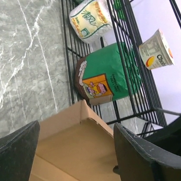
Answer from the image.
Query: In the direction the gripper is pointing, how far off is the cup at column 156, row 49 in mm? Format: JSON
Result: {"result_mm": 256}
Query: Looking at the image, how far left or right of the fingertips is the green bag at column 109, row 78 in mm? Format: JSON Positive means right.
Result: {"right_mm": 56}
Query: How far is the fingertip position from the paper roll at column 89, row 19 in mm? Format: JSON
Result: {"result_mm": 362}
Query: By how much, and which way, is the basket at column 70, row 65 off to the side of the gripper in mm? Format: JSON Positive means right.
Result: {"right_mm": -28}
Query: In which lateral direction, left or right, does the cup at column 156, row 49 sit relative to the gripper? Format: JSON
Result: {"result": "right"}
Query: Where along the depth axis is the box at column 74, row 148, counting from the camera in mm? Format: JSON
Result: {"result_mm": 207}
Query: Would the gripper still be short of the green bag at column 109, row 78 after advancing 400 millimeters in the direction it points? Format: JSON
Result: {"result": false}
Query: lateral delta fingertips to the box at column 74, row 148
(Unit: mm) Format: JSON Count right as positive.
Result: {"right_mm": -4}
